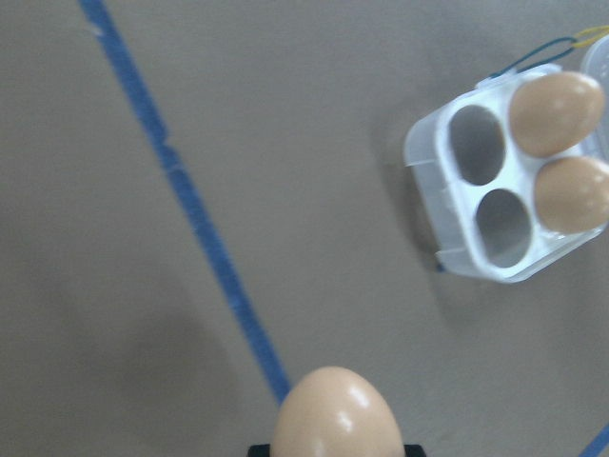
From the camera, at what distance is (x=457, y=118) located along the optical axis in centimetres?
26.1

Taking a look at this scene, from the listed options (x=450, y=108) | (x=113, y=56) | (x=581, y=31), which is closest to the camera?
(x=113, y=56)

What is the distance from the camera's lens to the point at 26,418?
18.3cm

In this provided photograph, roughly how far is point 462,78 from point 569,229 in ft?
0.36

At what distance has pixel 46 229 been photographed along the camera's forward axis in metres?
0.19

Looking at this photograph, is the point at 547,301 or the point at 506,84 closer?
the point at 506,84

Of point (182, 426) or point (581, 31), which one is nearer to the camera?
point (182, 426)

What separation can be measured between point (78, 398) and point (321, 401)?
0.12m

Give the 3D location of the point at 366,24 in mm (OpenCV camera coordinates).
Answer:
(36, -119, 254)

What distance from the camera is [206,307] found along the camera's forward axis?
0.21 meters

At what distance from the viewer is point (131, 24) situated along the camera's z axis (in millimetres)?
208

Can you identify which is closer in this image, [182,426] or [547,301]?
[182,426]

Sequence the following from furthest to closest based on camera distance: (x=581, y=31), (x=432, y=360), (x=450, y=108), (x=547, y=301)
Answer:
(x=581, y=31), (x=547, y=301), (x=432, y=360), (x=450, y=108)

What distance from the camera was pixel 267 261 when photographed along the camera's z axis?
0.737 feet

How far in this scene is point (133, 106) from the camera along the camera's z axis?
20.6 centimetres

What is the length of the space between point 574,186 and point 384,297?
117 mm

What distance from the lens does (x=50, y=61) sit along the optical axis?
19.5cm

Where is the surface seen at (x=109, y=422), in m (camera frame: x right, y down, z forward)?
(-0.086, 0.084, 0.194)

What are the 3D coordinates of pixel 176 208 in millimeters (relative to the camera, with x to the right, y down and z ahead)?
(-61, -10, 210)

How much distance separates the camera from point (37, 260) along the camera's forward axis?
0.19m

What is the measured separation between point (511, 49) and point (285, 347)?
0.24 meters

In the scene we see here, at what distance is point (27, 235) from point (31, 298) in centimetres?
2.7

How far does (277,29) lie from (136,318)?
162 millimetres
